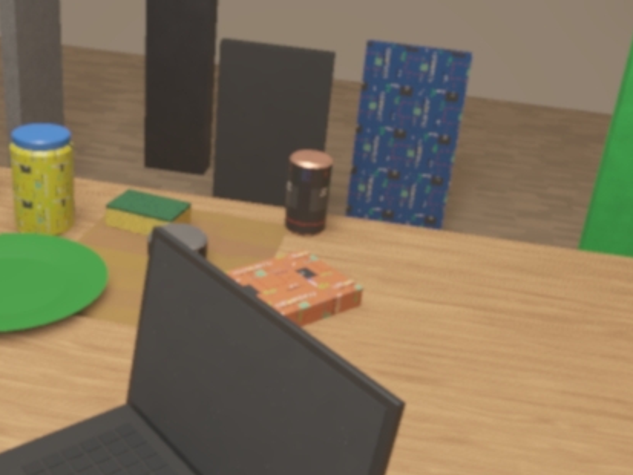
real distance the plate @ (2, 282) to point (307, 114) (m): 1.87
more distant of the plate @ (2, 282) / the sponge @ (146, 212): sponge
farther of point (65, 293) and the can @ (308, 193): can @ (308, 193)
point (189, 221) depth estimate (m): 1.25
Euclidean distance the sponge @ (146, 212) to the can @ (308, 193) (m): 0.24
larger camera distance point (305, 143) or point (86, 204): point (305, 143)
